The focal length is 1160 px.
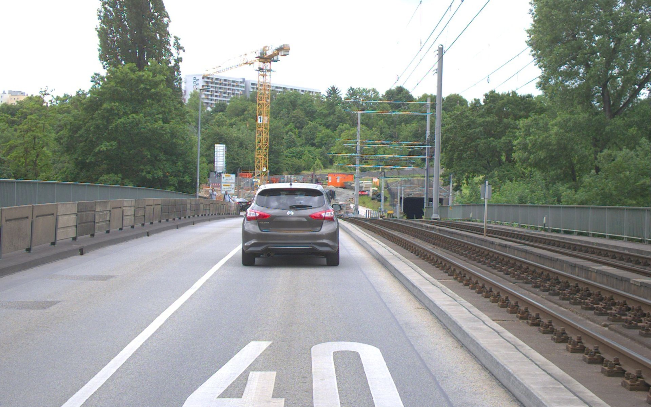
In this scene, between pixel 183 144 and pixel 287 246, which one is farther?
pixel 183 144

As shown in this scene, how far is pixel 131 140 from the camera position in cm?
7853

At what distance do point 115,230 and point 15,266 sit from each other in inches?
438

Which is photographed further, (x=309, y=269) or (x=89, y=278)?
(x=309, y=269)

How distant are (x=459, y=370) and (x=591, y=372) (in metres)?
1.20

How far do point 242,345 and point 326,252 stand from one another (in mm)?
9287

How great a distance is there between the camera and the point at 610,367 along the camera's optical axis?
10.1 m

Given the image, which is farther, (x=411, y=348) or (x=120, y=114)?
(x=120, y=114)

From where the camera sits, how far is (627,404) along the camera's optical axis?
8.39 meters

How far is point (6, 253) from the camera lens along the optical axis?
734 inches

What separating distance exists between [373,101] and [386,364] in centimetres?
7013

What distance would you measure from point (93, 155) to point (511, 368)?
7298 cm

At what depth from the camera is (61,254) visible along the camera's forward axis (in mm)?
20904

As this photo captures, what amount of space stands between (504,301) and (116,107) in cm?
6485

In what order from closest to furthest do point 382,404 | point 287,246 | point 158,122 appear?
point 382,404, point 287,246, point 158,122

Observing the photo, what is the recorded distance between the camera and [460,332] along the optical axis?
11643mm

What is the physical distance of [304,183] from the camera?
21415 mm

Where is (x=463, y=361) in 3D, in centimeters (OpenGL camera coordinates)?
(119, -137, -986)

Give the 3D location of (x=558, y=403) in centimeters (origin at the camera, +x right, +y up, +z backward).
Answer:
(146, -126, -724)

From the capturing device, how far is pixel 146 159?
256ft

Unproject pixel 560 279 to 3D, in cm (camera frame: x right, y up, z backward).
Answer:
(385, -129, -1885)

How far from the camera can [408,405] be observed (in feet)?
25.8

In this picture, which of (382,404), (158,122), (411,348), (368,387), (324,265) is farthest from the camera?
(158,122)
